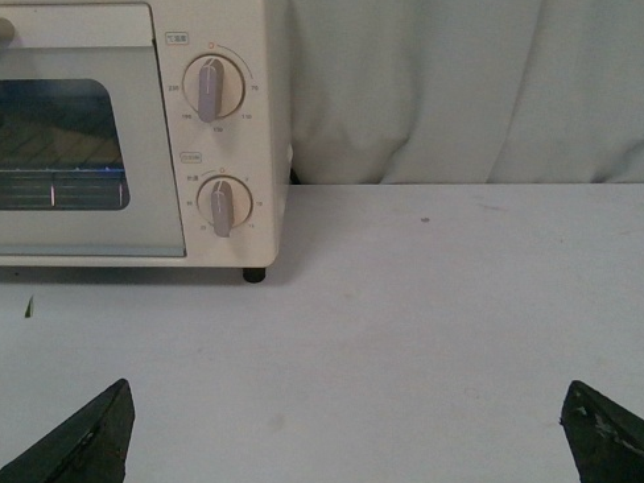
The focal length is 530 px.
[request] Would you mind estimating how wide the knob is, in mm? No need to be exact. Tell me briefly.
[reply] 36 mm wide.
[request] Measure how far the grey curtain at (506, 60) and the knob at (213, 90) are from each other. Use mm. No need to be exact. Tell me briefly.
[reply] About 329 mm.
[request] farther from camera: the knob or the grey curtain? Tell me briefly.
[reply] Probably the grey curtain.
